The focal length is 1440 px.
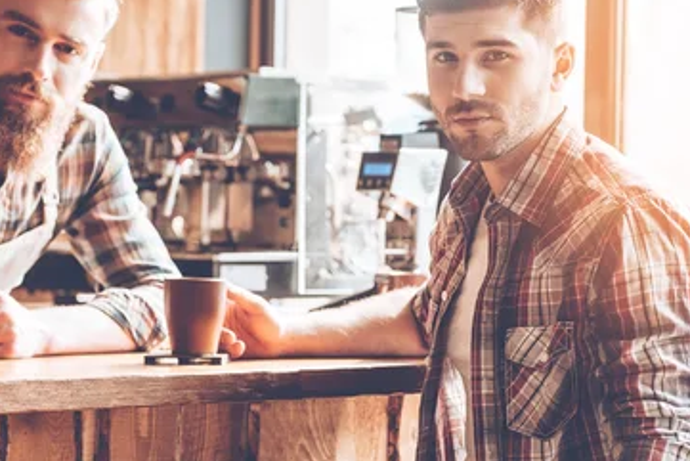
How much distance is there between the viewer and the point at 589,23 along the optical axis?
354cm

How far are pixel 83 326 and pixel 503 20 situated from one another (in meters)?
0.83

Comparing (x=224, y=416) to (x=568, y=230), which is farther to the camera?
(x=224, y=416)

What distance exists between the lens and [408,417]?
221 cm

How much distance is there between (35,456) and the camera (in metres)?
1.88

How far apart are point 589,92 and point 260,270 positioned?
103 centimetres

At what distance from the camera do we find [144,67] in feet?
16.4

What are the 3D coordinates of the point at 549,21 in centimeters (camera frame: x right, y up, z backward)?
(26, 27, -187)

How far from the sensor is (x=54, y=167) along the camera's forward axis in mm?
2532

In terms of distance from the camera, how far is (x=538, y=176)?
1798 mm

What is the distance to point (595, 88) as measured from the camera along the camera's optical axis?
352 centimetres

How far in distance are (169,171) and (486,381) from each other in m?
2.55

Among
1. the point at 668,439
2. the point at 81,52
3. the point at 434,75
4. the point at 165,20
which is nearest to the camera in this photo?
the point at 668,439

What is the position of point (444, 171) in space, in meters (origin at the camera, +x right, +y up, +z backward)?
(0.22, 0.13, -3.22)

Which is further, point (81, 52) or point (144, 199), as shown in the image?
point (144, 199)

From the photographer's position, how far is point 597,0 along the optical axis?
11.6ft

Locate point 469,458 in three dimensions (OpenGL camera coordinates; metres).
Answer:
(0.16, -0.29, -1.83)

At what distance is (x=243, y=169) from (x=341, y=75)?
0.40 metres

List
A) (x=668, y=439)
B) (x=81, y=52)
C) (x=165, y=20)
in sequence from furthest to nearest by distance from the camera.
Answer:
(x=165, y=20) > (x=81, y=52) > (x=668, y=439)

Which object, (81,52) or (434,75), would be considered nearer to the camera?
(434,75)

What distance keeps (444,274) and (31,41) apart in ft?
2.69

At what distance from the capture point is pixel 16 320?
210 cm

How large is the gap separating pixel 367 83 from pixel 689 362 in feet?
8.09
